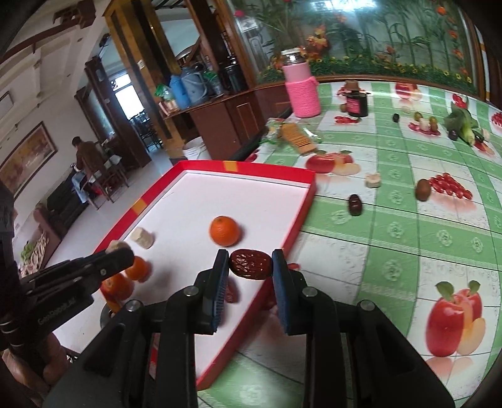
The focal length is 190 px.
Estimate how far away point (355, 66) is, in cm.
85.2
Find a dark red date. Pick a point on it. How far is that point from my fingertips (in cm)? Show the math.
Where the fingertips would meet: pixel (250, 260), depth ≈ 12.9 cm
Dark red date: pixel (250, 263), depth ≈ 11.3 cm
Forward = object depth - fingertip depth = 11.3 - 12.9 = -1.6 cm
Right of the fingertips ≈ 0.0 cm
Down from the fingertips ≈ -0.2 cm
Straight-line distance = √(forward² + right² + down²) = √((-1.6)² + 0.0² + (-0.2)²) = 1.6 cm
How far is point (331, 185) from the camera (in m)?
0.24
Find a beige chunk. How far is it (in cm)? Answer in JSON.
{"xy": [373, 180], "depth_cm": 20.4}
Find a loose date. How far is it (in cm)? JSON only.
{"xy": [354, 204], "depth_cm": 18.9}
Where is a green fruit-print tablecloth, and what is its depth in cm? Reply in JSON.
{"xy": [392, 238], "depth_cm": 15.5}
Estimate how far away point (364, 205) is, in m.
0.20
